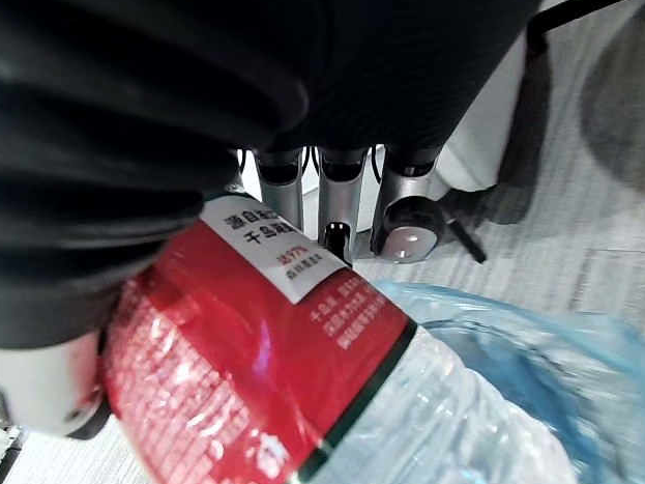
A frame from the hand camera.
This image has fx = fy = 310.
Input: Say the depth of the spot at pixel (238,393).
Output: Roughly 60 millimetres from the viewpoint.
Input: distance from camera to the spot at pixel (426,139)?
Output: Around 77 millimetres.
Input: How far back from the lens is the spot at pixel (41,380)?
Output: Its depth is about 61 millimetres.
